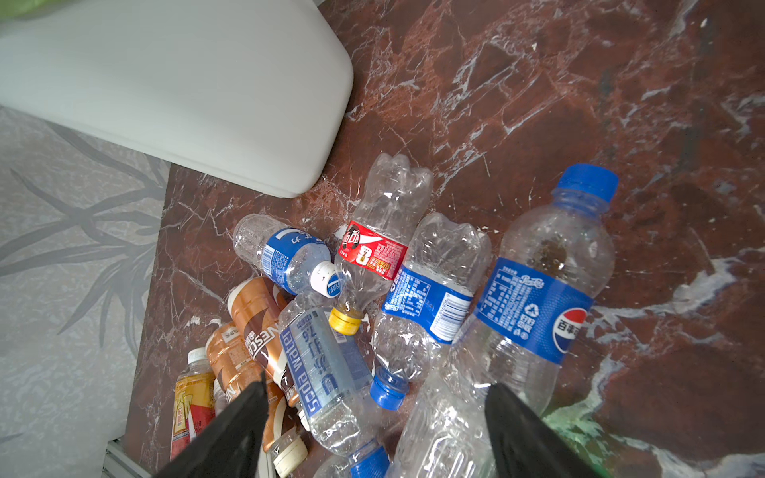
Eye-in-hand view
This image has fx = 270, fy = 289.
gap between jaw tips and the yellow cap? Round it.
Roughly 6 inches
